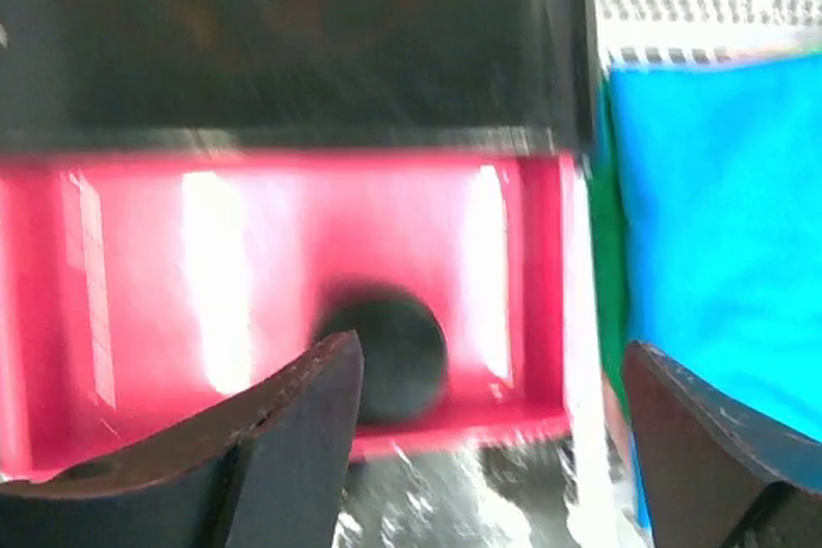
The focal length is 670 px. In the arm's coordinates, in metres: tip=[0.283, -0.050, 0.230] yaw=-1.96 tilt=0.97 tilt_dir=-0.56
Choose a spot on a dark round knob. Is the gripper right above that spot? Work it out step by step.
Dark round knob: pixel (405, 358)
Going straight down, the gripper lands at: (447, 337)
Error right in the picture ~ -0.014 m
Error up in the picture ~ -0.007 m
Picture right, in the arm's axes = (cos(yaw), sin(yaw)) = (cos(-1.96), sin(-1.96)) = (-0.379, -0.925)
Picture up, in the arm's axes = (-sin(yaw), cos(yaw)) = (0.925, -0.379)
Move = error right * picture right + error up * picture up = -0.014 * (-0.379, -0.925) + (-0.007) * (0.925, -0.379) = (-0.001, 0.016) m
New position = tip + move = (0.283, -0.050) + (-0.001, 0.016) = (0.282, -0.034) m
Distance to move = sqrt((-0.001)**2 + 0.016**2) = 0.016 m
Lined up (within 0.02 m)? 0.016 < 0.02, so yes
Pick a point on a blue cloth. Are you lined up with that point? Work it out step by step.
Blue cloth: pixel (814, 196)
Going straight down, the gripper lands at: (447, 337)
Error right in the picture ~ 0.185 m
Error up in the picture ~ 0.066 m
Picture right, in the arm's axes = (cos(yaw), sin(yaw)) = (cos(-1.96), sin(-1.96)) = (-0.379, -0.925)
Picture up, in the arm's axes = (-sin(yaw), cos(yaw)) = (0.925, -0.379)
Move = error right * picture right + error up * picture up = 0.185 * (-0.379, -0.925) + 0.066 * (0.925, -0.379) = (-0.009, -0.196) m
New position = tip + move = (0.283, -0.050) + (-0.009, -0.196) = (0.274, -0.246) m
Distance to move = sqrt((-0.009)**2 + (-0.196)**2) = 0.196 m
Lined up (within 0.02 m)? 0.196 >= 0.02, so no
